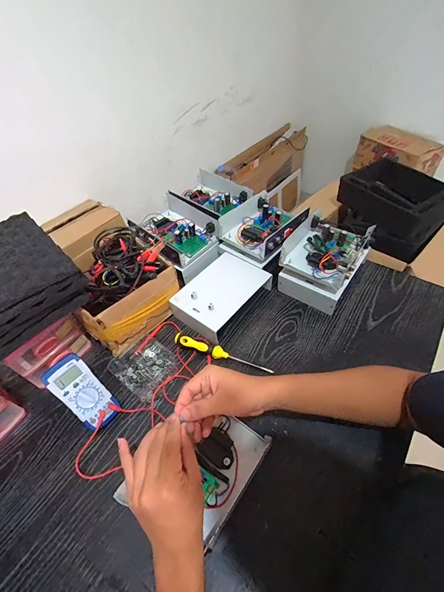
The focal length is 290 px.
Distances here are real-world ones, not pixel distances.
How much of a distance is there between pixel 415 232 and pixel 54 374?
952 millimetres

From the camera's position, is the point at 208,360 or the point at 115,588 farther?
the point at 208,360

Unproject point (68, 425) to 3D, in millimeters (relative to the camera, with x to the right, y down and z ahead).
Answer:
(-296, 249, 549)

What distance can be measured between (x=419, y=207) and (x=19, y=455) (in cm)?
106.9

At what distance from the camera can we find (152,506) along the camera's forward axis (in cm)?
30.0

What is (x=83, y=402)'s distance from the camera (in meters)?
0.512

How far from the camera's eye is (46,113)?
1.201m

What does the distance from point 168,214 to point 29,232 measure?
1.208 feet

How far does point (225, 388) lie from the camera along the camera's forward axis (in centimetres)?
38.9

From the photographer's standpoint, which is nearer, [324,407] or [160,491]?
[160,491]

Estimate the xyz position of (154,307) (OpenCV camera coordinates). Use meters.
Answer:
(-0.149, 0.026, 0.629)

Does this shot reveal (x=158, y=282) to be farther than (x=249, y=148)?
No

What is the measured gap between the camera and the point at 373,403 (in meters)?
0.429

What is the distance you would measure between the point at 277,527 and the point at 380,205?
80.4 centimetres

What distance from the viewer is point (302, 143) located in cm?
200.2

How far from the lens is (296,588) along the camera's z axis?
0.388 meters

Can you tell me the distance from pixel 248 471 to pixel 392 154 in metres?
1.798

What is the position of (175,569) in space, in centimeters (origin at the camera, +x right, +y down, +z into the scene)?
(-5.0, 29.4, 30.6)

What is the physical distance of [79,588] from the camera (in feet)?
1.292

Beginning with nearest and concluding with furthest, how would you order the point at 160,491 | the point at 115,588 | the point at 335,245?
the point at 160,491 < the point at 115,588 < the point at 335,245

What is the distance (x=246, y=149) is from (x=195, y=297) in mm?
1374

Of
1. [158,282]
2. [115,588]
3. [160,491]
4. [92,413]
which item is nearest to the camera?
[160,491]

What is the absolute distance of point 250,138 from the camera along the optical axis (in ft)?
5.557
